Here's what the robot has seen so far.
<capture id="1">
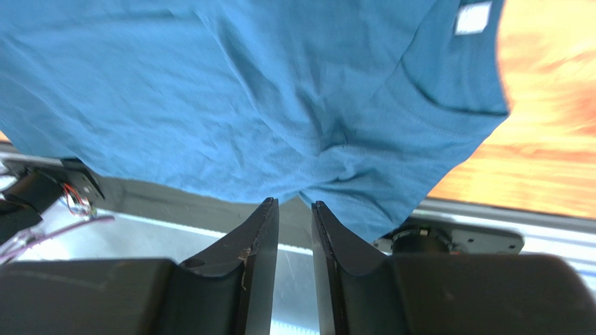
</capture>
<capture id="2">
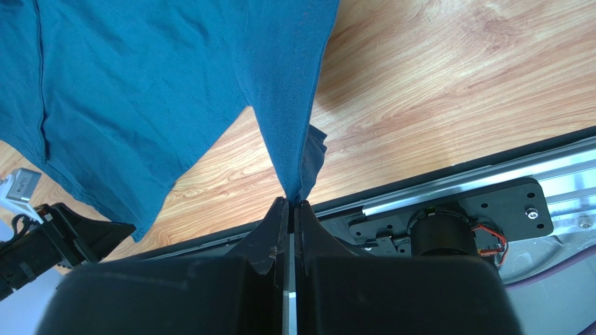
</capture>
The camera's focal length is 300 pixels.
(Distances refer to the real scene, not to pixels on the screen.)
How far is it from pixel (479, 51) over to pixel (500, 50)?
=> 15 millimetres.
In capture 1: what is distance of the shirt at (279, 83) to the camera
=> 283 millimetres.
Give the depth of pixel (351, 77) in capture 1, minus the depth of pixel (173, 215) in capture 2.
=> -222 millimetres.
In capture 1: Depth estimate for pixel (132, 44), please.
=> 300 millimetres.
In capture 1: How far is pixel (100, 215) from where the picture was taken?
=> 592 millimetres.
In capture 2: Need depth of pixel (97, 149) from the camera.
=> 452 millimetres.
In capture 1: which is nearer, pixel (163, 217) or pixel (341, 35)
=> Pixel (341, 35).
